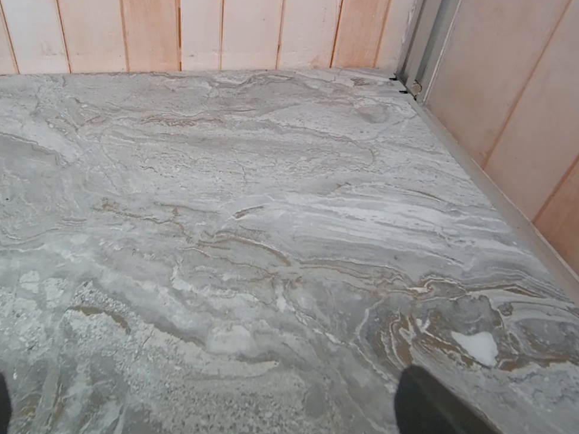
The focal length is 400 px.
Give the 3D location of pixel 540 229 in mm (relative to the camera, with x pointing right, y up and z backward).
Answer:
(196, -5, -383)

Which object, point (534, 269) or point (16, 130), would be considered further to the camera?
point (16, 130)

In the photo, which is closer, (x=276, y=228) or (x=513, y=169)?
(x=276, y=228)

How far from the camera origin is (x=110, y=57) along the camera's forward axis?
428mm

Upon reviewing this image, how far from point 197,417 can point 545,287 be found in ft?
0.708

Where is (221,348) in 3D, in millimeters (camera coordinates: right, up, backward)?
(-38, -64, -217)

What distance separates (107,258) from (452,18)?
41.7 cm

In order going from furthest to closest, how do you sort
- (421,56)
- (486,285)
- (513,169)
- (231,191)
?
(421,56), (513,169), (231,191), (486,285)

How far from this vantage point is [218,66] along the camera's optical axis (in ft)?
1.523

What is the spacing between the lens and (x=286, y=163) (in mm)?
332

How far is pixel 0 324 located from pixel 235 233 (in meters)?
0.148

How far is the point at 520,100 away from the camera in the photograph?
386mm

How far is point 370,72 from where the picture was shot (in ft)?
1.515

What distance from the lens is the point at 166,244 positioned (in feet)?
0.839

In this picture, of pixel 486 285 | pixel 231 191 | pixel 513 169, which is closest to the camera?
pixel 486 285

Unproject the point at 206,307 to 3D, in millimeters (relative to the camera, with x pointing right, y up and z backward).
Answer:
(-50, -48, -232)

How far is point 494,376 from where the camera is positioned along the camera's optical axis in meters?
0.237

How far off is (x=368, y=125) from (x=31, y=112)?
32.0cm

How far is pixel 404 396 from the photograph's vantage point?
10.7 centimetres

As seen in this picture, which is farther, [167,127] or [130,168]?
[167,127]

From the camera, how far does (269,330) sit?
0.230 meters

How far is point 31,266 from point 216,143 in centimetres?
17.3

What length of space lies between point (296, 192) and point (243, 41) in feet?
0.772
